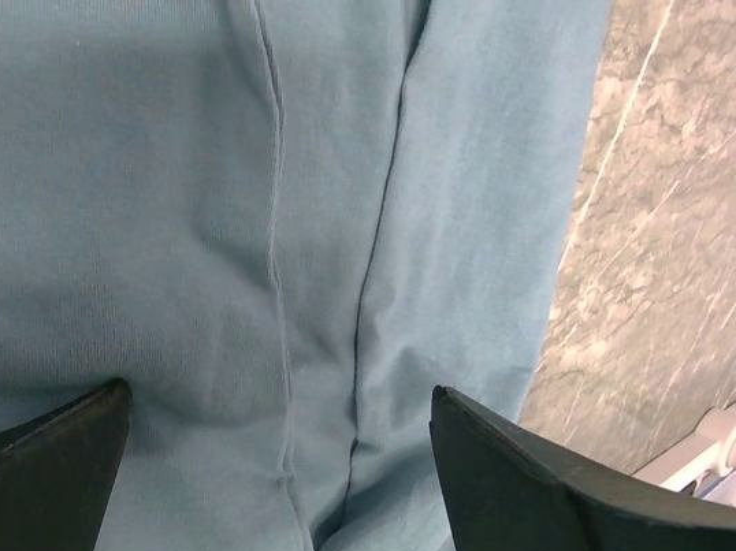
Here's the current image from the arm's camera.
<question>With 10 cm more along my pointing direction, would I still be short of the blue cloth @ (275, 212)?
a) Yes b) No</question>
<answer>b</answer>
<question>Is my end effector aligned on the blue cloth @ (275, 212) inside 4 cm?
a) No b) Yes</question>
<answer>b</answer>
